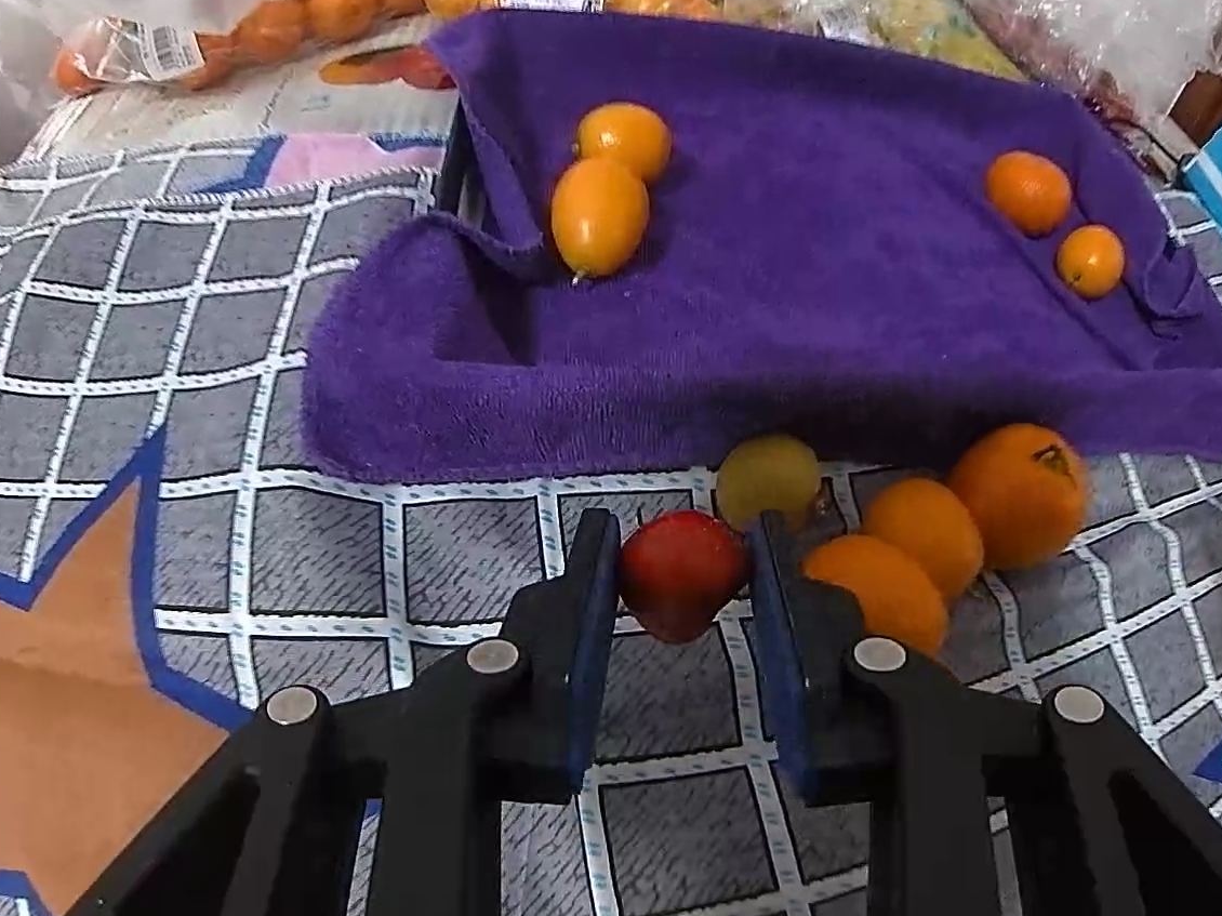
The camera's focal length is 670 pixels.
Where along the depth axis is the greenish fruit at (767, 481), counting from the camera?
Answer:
Relative to the camera, the greenish fruit at (767, 481) sits at a depth of 6.4 inches.
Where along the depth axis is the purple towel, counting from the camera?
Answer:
Relative to the camera, the purple towel sits at a depth of 9.4 inches.
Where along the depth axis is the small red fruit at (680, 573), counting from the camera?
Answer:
Relative to the camera, the small red fruit at (680, 573) sits at a depth of 4.3 inches.
